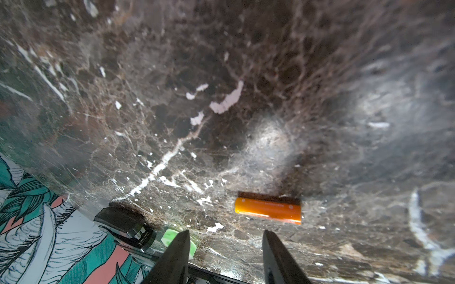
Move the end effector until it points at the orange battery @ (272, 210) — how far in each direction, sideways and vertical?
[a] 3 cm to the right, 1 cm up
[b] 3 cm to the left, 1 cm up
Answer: a
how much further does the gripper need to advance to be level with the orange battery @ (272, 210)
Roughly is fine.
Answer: 1 cm
